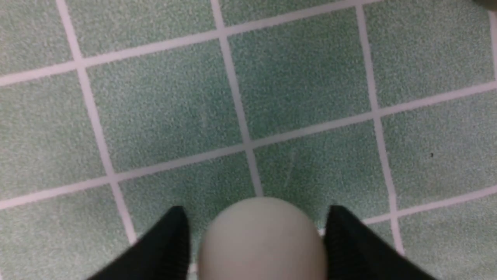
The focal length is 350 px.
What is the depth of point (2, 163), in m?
0.119
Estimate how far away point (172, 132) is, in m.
0.123
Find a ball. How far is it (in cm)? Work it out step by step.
Pixel: (261, 244)
Endpoints: (202, 238), (320, 238)
Size in pixels = 320 - 202 = 118 px
Physical size ~ 3.5 cm
Distance from the camera = focal length * physical size / size in pixels = 350 * 3.5 / 118 = 10.4 cm
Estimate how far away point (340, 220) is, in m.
0.102
